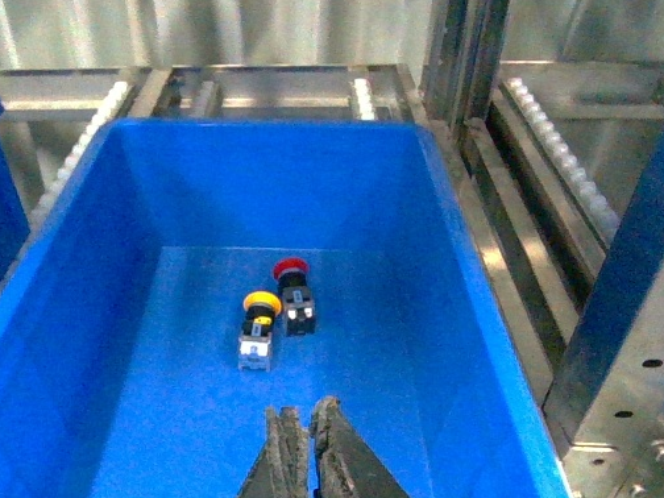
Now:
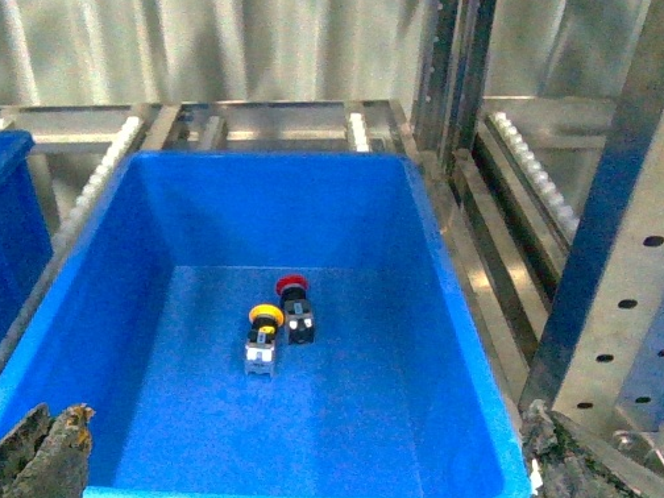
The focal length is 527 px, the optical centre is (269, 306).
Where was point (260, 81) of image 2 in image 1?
[257, 42]
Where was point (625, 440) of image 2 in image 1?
[663, 451]
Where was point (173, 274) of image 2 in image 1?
[159, 256]
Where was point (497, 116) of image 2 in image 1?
[512, 82]
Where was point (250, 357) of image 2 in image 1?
[244, 351]
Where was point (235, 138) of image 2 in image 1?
[230, 106]
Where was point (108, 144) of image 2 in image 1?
[94, 111]
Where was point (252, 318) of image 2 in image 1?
[246, 306]
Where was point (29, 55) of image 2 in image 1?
[7, 15]
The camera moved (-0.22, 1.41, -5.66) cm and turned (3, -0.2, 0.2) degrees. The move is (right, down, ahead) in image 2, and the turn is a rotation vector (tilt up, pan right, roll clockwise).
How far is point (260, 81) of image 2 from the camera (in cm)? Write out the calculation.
Same point in image 1: (257, 42)
Lens distortion: small
Without the rotation = (257, 42) rotated by (-3, 0.2, -0.2) degrees = (258, 76)
Parallax in y = 76 − 81 = -5 px, too small to triangulate
Depth by eye ≈ 113.5 cm
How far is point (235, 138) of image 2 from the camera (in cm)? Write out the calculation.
Same point in image 1: (230, 106)
Lens distortion: small
Without the rotation = (230, 106) rotated by (-3, 0.2, -0.2) degrees = (232, 137)
Parallax in x = 232 − 235 = -3 px, too small to triangulate
Depth by eye ≈ 116.3 cm
